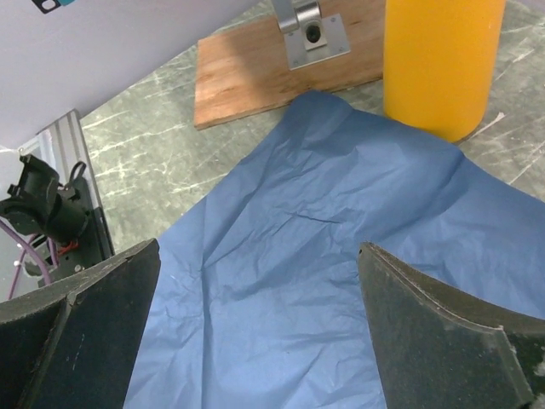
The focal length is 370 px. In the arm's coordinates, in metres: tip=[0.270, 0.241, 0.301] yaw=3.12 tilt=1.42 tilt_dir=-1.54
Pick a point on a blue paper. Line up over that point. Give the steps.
Blue paper: at (257, 342)
Where the gripper would land: (349, 355)
Error right in the picture ≈ -0.102 m
Error up in the picture ≈ 0.019 m
Picture right, in the arm's axes = (cos(yaw), sin(yaw)) = (cos(3.12), sin(3.12)) = (-1.000, 0.022)
Picture up, in the arm's axes = (-sin(yaw), cos(yaw)) = (-0.022, -1.000)
Move = error right × picture right + error up × picture up = -0.102 × (-1.000, 0.022) + 0.019 × (-0.022, -1.000) = (0.102, -0.021) m
Goal = tip + move = (0.270, 0.241) + (0.102, -0.021) = (0.372, 0.220) m
Distance to move = √(0.102² + (-0.021)²) = 0.104 m
Lined up to begin with (within 0.02 m)? 0.104 ≥ 0.02, so no
